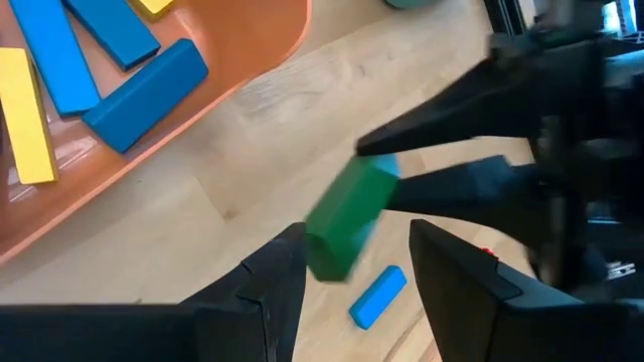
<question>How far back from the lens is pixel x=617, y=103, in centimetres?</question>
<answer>approx. 11.1 centimetres</answer>
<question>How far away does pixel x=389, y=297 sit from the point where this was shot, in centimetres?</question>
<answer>approx. 35.5 centimetres</answer>
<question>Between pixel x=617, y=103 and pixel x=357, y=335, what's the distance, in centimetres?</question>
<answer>approx. 31.0 centimetres</answer>
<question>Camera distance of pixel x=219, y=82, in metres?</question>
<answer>approx. 0.247 metres</answer>
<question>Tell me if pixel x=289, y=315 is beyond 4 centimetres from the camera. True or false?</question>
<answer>true</answer>
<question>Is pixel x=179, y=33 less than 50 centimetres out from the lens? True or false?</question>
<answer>true</answer>
